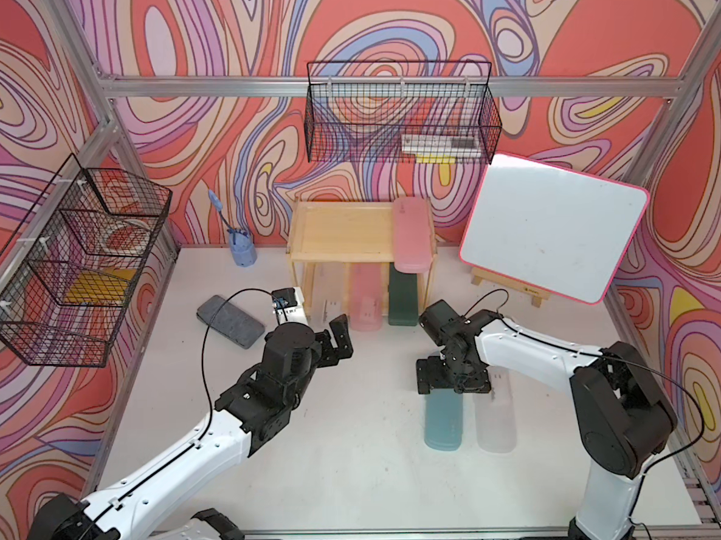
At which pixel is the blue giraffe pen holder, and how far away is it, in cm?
(244, 251), 114.7 cm
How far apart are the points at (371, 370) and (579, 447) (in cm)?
51.4
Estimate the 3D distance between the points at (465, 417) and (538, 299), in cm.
36.2
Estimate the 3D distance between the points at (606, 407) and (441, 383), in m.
0.364
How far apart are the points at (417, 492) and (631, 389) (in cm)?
44.6
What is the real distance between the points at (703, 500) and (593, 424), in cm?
56.2
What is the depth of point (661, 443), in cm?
52.2
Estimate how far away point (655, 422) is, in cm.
51.3
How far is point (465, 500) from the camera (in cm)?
83.1
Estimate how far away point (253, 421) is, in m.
0.568
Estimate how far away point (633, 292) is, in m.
1.114
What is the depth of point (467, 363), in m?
0.749
